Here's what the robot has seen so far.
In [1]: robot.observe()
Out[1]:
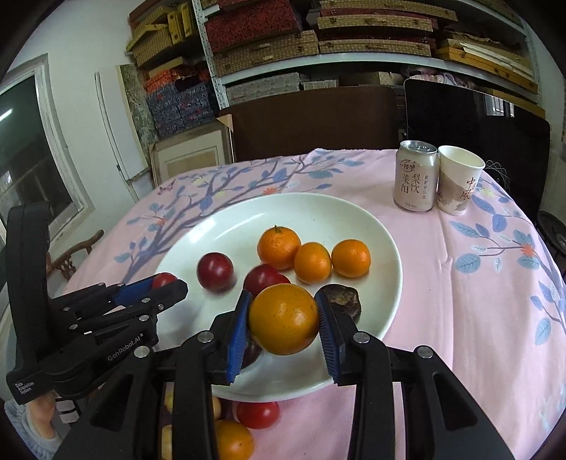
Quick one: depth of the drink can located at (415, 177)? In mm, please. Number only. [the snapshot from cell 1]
239
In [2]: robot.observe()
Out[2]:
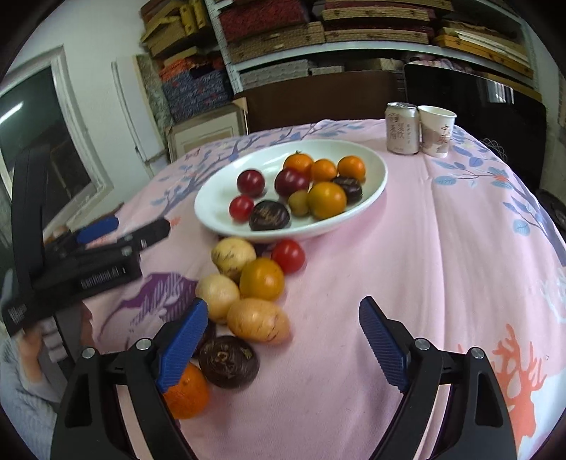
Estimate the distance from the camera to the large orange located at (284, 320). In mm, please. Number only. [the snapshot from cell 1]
97
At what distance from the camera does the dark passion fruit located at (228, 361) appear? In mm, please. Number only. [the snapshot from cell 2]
128
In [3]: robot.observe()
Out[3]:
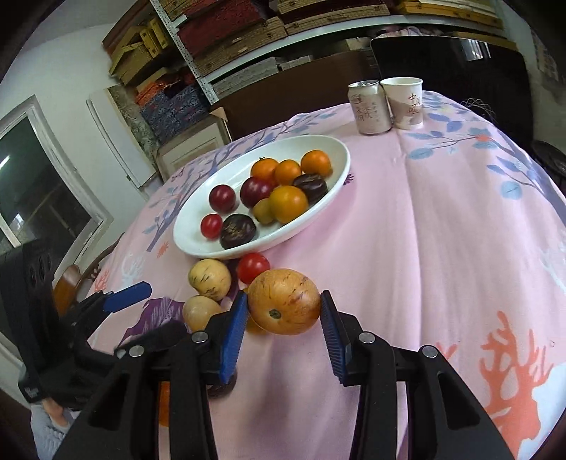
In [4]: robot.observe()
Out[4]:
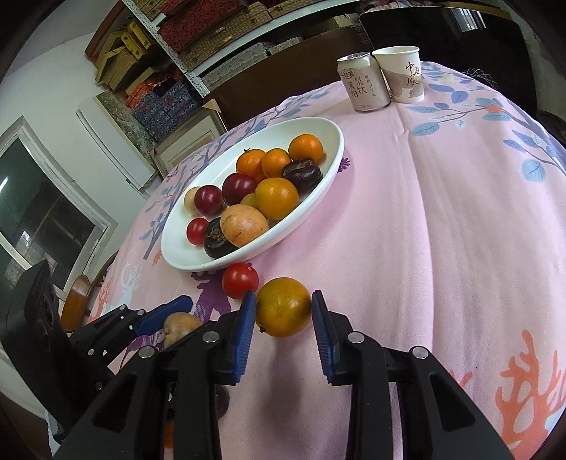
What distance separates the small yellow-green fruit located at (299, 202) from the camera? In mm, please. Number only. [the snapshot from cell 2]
229
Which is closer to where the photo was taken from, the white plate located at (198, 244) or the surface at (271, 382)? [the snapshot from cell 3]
surface at (271, 382)
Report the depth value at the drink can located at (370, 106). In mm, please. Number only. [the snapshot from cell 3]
282
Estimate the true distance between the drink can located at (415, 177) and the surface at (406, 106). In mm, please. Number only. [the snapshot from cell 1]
746
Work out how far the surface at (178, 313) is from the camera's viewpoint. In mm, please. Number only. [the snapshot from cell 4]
153
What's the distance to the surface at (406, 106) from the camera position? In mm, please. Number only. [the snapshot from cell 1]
684
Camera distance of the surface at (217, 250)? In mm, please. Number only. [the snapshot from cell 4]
197
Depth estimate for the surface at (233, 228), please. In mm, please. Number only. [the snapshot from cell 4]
163
